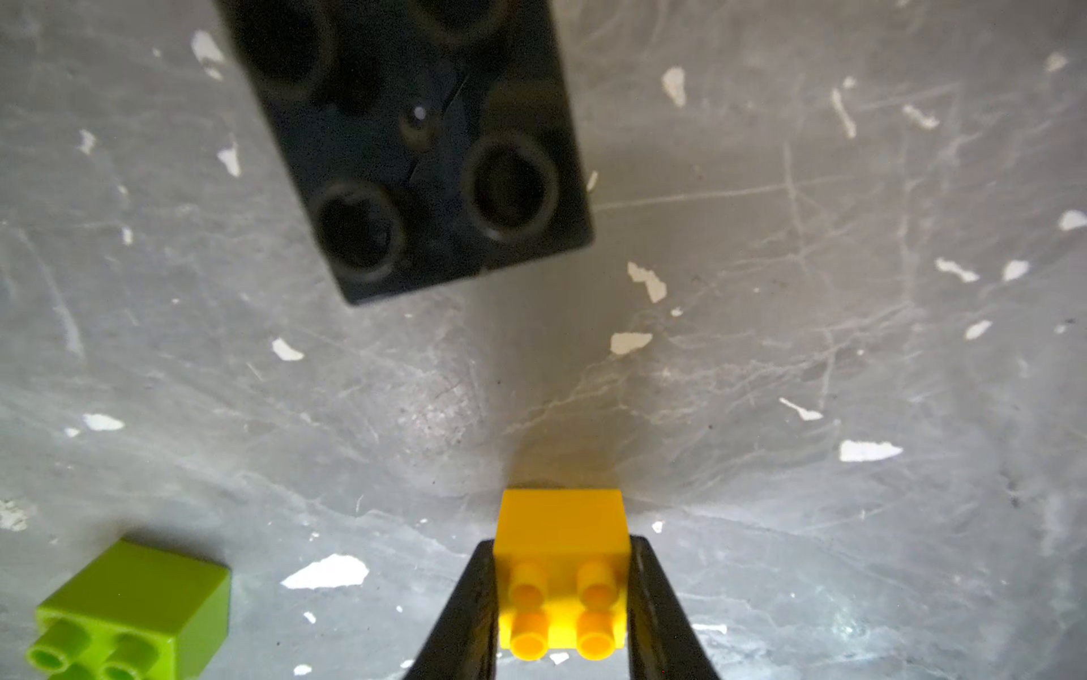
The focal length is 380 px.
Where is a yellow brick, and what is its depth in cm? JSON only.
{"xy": [564, 536], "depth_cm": 8.7}
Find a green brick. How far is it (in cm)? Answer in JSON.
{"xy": [133, 621], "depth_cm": 9.7}
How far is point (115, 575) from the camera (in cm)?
10.3
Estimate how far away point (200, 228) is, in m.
0.081
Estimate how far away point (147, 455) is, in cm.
10.0
